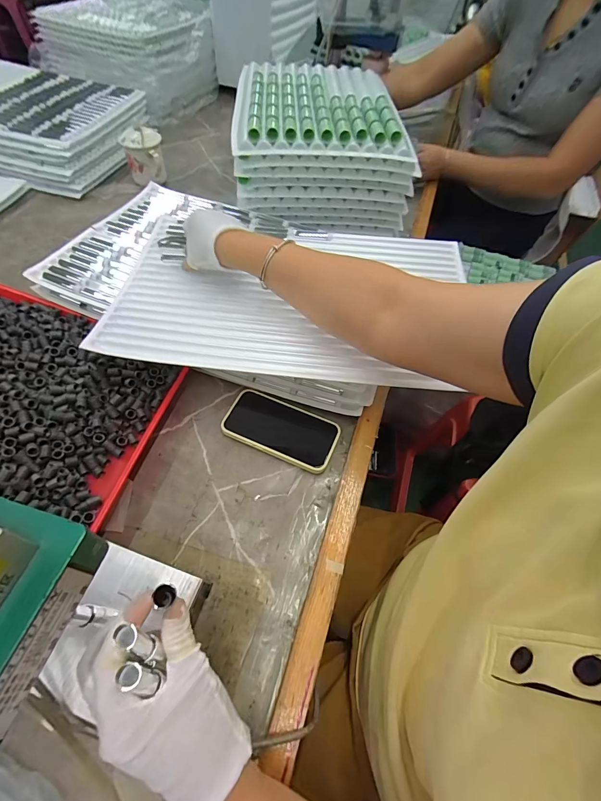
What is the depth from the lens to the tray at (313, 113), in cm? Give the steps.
Edge pixels: (230, 133), (413, 146)
Actual size parallel to the image plane ≈ 35.0 cm
Size in the image = √((413 − 230)² + (146 − 133)²) = 183 px
Focal length ≈ 360 px
Depth = focal length × actual size / size in the image = 360 × 35.0 / 183 = 68.9 cm
